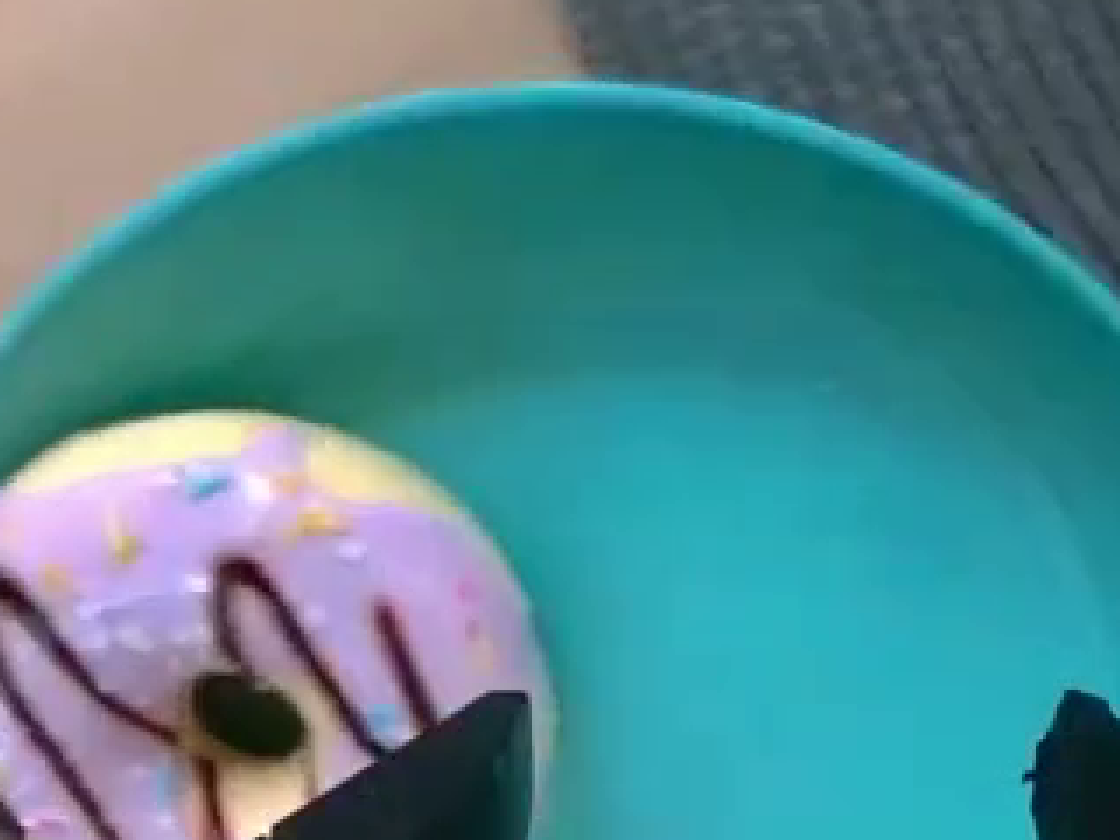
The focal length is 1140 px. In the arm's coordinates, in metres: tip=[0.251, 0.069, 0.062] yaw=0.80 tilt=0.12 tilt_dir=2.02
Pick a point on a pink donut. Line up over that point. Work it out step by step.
Pink donut: at (201, 680)
Going straight down, the gripper lands at: (752, 594)
Gap right in the picture ≈ -0.069 m
Gap up in the picture ≈ -0.001 m
Picture right, in the arm's axes = (cos(yaw), sin(yaw)) = (cos(0.80), sin(0.80)) = (0.697, 0.717)
Picture up, in the arm's axes = (-sin(yaw), cos(yaw)) = (-0.717, 0.697)
Move = gap right · picture right + gap up · picture up = -0.069 · (0.697, 0.717) + (-0.001) · (-0.717, 0.697) = (-0.047, -0.050) m
Target = tip + move = (0.251, 0.069) + (-0.047, -0.050) = (0.204, 0.019) m
Length of the move = √((-0.047)² + (-0.050)²) = 0.069 m
Lined up before the move (within 0.02 m)? 0.069 ≥ 0.02, so no
